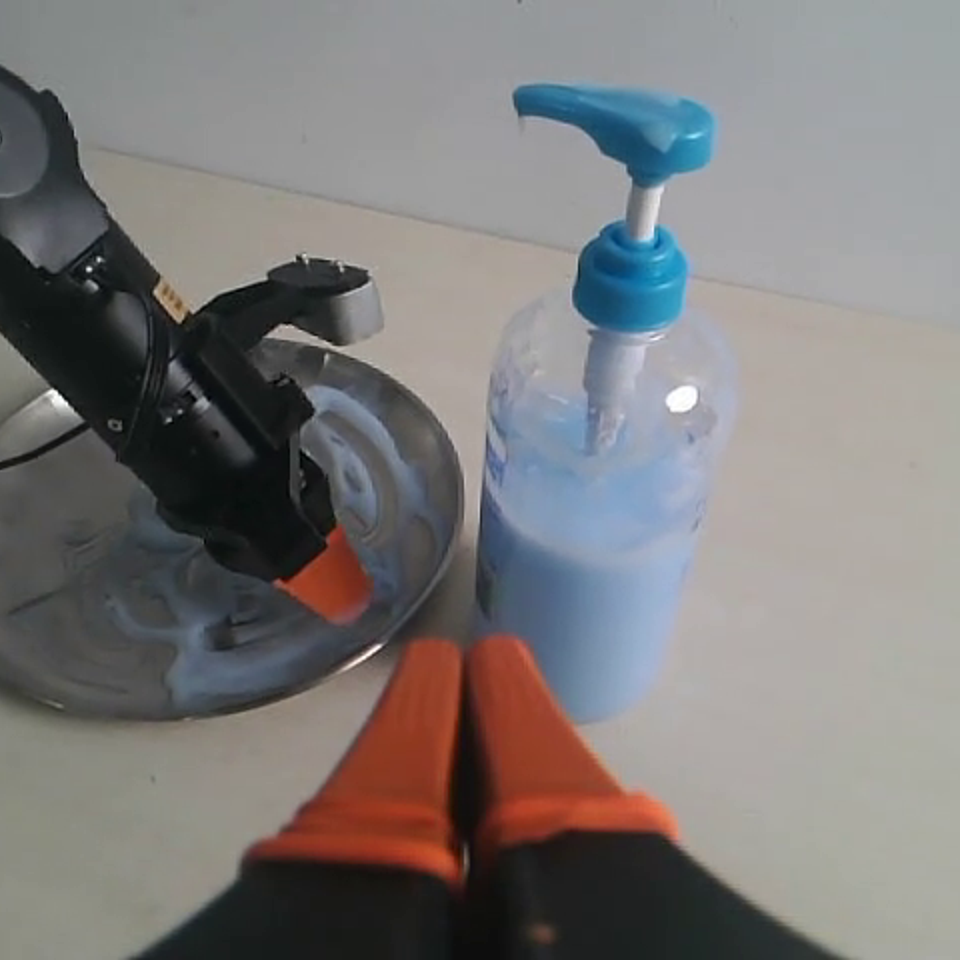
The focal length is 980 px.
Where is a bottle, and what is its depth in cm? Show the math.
Pixel: (611, 385)
Opposite edges: (488, 396), (733, 417)
Size in the image = √((733 − 488)² + (417 − 396)²) = 246 px
Real size ≈ 8.5 cm
Distance = focal length × real size / size in the image = 980 × 8.5 / 246 = 33.9 cm
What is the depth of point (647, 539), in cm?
34.8
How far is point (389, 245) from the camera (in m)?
0.705
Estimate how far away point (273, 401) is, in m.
0.389
